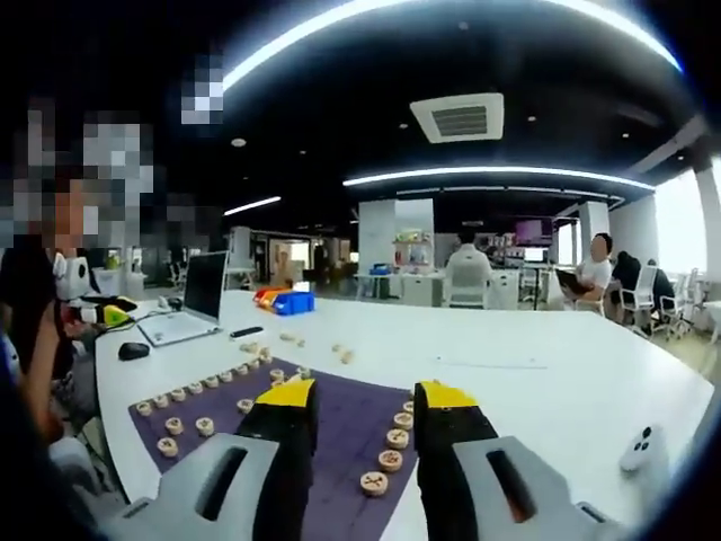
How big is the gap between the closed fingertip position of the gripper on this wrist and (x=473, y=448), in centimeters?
7.8

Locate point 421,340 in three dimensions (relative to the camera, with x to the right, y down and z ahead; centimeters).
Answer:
(15.8, 19.4, 63.7)

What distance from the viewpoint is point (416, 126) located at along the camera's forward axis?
248.5 centimetres

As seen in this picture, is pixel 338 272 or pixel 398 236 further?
pixel 338 272

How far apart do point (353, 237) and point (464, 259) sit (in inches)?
142.87

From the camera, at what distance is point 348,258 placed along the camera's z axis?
5.803 metres

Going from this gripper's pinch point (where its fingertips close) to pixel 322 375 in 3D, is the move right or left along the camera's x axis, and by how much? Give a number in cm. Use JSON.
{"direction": "left", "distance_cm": 9.7}

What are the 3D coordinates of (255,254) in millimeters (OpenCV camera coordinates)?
(-2811, -456, 5559)

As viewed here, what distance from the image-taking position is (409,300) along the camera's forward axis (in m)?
3.260

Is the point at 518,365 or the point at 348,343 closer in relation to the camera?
the point at 518,365

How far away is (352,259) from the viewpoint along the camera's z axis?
5.784 metres

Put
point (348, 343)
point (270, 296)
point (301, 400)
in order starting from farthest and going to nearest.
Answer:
point (270, 296) → point (348, 343) → point (301, 400)

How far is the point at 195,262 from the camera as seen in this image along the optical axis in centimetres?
79.6

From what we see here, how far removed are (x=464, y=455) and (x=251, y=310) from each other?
1116 mm

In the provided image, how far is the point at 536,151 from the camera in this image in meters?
2.532

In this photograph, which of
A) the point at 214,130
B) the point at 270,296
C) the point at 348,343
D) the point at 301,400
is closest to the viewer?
the point at 301,400

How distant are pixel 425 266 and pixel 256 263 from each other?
410.0cm

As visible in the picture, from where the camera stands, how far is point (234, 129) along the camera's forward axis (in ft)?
7.416

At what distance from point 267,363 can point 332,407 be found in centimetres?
21.8

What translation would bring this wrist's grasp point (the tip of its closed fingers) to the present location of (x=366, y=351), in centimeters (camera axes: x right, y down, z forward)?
(-0.9, 14.2, 44.4)

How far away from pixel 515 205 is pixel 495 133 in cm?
363.7

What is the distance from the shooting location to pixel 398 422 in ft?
0.895

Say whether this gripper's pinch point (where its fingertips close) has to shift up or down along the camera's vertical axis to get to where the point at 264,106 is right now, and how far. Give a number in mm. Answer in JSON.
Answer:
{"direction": "up", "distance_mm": 1866}

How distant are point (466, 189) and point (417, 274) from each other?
281.0 centimetres

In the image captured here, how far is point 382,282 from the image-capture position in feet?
15.079

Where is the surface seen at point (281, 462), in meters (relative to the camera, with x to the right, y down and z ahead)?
(-0.022, 0.049, 0.044)

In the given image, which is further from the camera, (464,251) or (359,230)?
(359,230)
